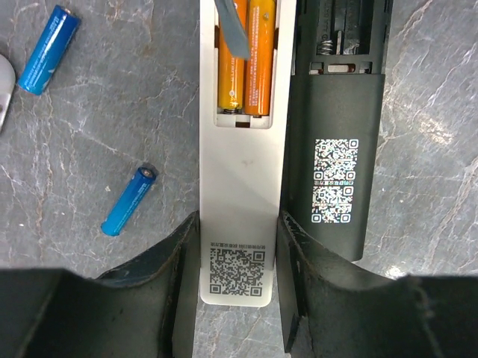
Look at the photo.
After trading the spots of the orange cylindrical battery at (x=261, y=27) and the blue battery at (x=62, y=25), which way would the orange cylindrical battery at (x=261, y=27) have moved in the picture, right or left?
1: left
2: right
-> 1
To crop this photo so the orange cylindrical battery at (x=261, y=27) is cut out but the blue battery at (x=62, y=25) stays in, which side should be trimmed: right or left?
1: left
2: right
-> 2
